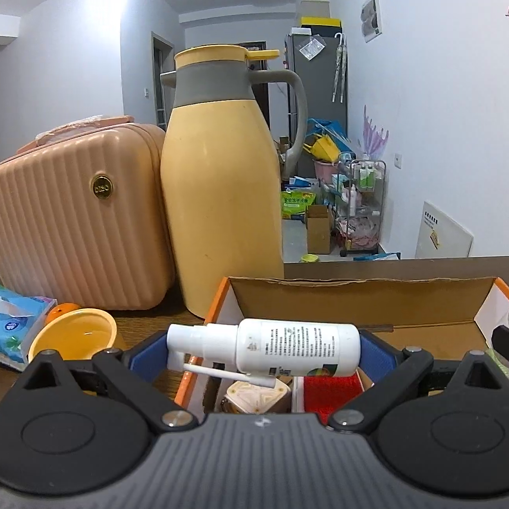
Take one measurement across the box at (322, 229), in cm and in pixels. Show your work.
Real span ≈ 17.2 cm
Edge pixels: (306, 229), (331, 229)
Span in the image = 331 - 306 = 25 px
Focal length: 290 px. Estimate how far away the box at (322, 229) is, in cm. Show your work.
Depth = focal length * real span / span in the image = 290 * 17.2 / 25 = 199.5 cm
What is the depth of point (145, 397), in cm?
6.7
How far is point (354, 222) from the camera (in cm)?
195.5
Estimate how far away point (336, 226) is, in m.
2.124
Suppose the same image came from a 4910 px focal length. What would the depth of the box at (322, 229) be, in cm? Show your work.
Depth = focal length * real span / span in the image = 4910 * 17.2 / 25 = 3378.1 cm
